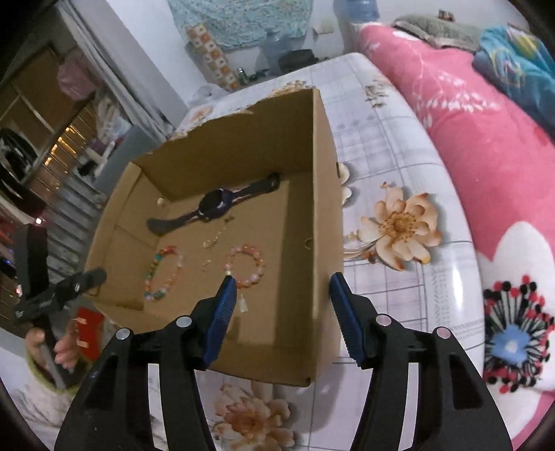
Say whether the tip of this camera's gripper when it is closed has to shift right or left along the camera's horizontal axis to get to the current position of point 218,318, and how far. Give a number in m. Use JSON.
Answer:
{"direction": "left", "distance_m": 0.029}

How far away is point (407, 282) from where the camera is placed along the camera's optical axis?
0.166 m

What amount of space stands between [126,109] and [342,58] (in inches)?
68.23

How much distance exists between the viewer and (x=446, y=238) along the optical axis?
160mm

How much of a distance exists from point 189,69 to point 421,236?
2144 millimetres

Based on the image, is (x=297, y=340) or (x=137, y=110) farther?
(x=137, y=110)

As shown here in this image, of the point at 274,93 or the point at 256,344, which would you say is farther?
the point at 274,93

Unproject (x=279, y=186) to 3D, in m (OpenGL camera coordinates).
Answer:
(-0.007, 0.056, -0.276)

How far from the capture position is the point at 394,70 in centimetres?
30.5

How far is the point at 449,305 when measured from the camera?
0.136 meters

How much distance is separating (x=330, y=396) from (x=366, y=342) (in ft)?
0.467

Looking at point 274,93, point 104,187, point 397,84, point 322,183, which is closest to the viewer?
point 322,183

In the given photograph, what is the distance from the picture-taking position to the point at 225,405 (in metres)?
0.175

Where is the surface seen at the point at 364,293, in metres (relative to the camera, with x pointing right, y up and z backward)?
(0.075, -0.060, -0.185)

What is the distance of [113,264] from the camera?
0.229 metres

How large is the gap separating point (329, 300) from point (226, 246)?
0.585 ft

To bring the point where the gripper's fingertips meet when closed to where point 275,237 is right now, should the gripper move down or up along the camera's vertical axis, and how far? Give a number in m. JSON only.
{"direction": "up", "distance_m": 0.027}

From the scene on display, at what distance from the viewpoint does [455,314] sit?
129 mm

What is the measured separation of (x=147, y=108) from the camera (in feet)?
4.342

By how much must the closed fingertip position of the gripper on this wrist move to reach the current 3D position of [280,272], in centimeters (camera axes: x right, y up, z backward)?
(-0.5, -0.9, -9.4)

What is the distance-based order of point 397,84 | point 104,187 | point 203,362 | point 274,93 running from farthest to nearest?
point 104,187
point 274,93
point 397,84
point 203,362

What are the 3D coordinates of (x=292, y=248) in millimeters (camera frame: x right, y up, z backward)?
(8, -21, -231)

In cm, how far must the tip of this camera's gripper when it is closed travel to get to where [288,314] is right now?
8.5

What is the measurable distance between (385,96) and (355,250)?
0.275 metres

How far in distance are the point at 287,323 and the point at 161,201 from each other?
11.36 inches

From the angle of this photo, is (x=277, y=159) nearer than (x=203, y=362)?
No

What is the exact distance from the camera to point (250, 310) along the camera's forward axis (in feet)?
0.701
